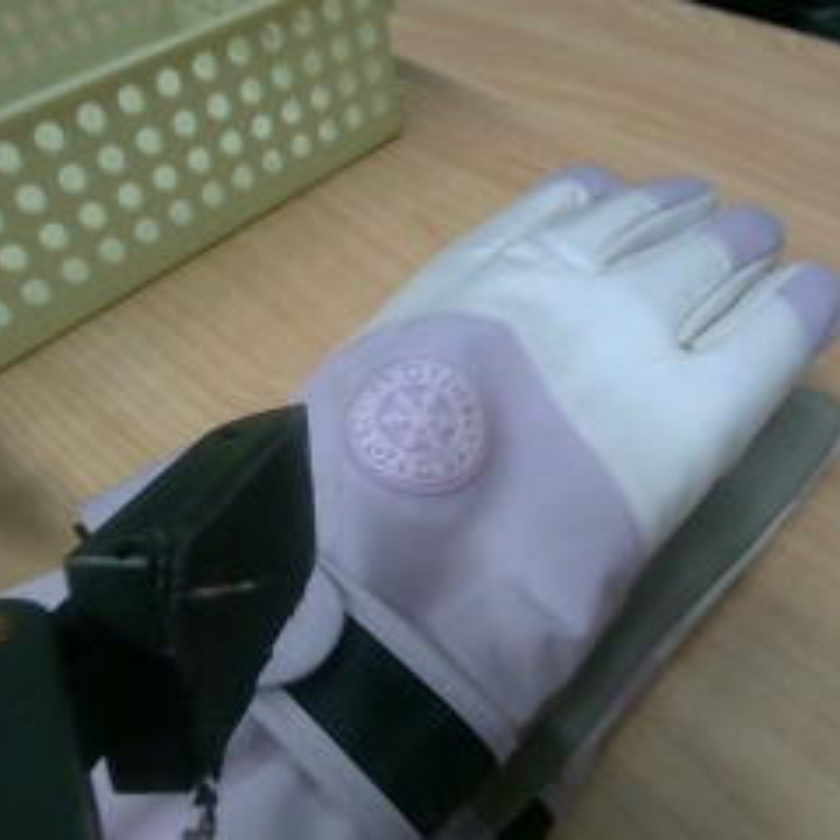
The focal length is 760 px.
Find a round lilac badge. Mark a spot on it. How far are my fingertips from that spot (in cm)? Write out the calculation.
Where the fingertips would meet: pixel (583, 463), depth ≈ 11.2 cm
Round lilac badge: pixel (418, 407), depth ≈ 15.1 cm
Ahead = object depth − fingertip depth = 15.1 − 11.2 = 3.9 cm
Right of the fingertips ≈ -3.0 cm
Down from the fingertips ≈ -0.9 cm
Straight-line distance = √(ahead² + right² + down²) = √(3.9² + (-3.0)² + (-0.9)²) = 5.0 cm
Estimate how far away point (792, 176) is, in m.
0.334
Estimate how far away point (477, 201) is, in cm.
33.0
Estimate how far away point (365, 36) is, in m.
0.319
